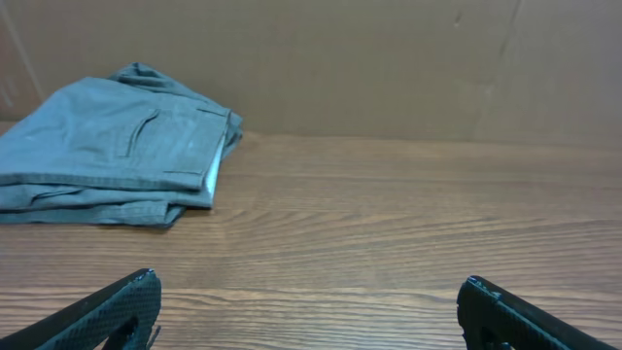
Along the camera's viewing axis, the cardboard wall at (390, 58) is 543 mm out.
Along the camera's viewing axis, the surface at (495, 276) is 327 mm out.
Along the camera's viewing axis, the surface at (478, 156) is 577 mm out.
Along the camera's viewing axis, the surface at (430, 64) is 552 mm out.
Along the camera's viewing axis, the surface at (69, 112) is 445 mm out.
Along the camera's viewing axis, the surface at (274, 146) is 559 mm out.
